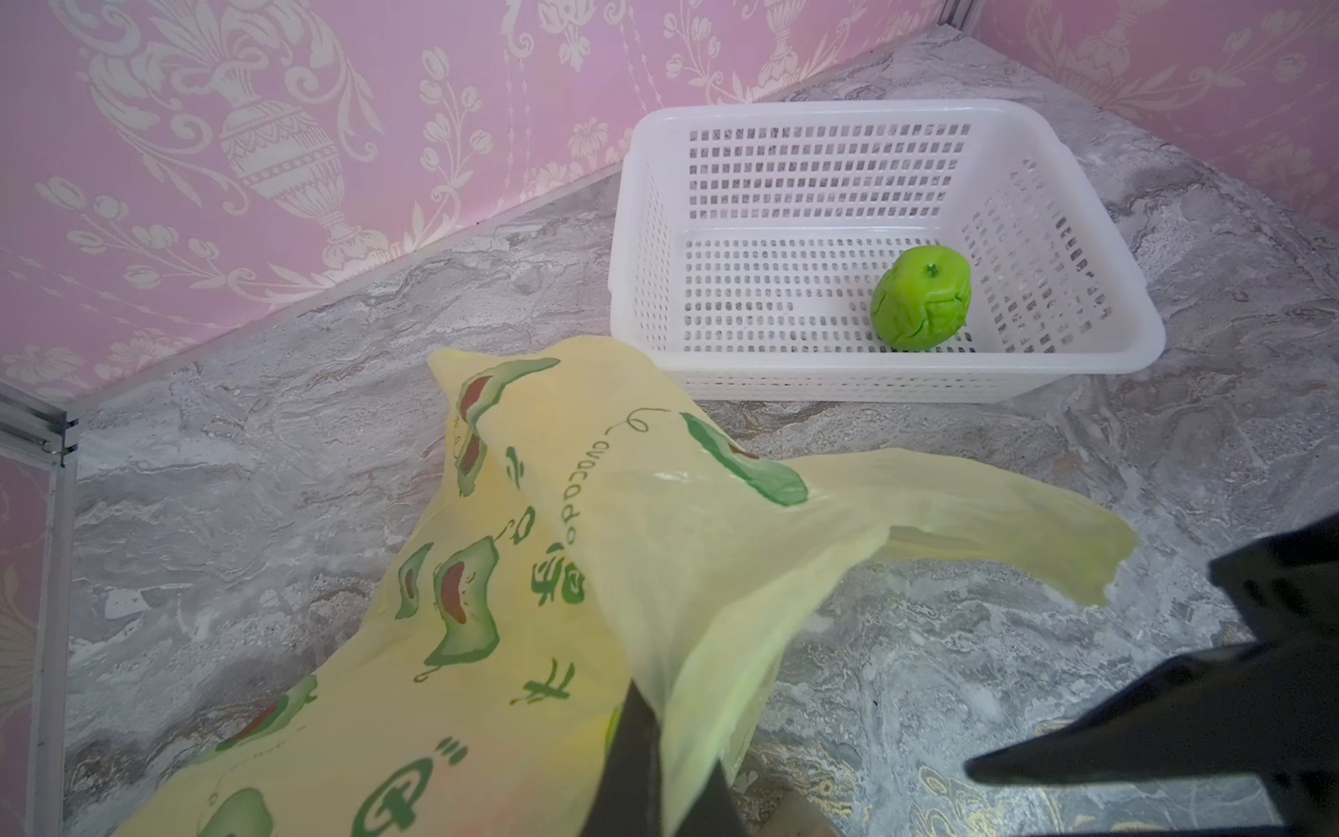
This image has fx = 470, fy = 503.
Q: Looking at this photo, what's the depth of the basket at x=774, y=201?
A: The estimated depth of the basket at x=774, y=201 from the camera is 48.3 cm.
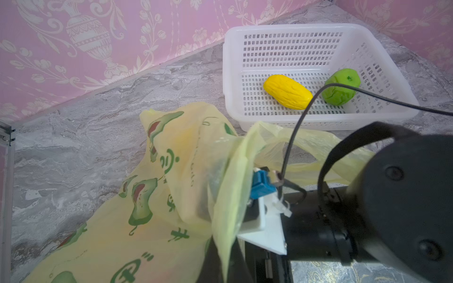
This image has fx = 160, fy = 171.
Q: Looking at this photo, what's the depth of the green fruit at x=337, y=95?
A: The estimated depth of the green fruit at x=337, y=95 from the camera is 37.4 cm.
